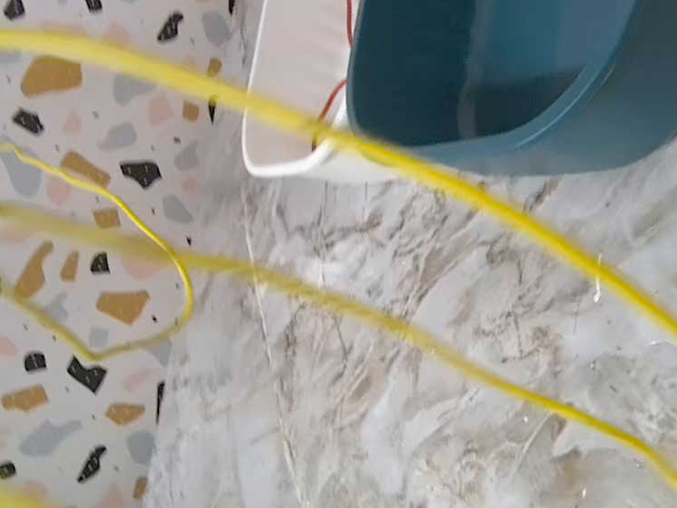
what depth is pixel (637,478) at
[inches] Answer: ~7.5 inches.
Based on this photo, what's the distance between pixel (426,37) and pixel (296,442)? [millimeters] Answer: ~267 millimeters.
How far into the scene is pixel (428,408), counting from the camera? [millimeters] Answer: ~307 millimeters.
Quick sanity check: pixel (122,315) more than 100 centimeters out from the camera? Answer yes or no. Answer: No.
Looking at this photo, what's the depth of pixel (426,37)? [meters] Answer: ~0.299 meters.
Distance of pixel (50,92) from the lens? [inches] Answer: ~31.0 inches.
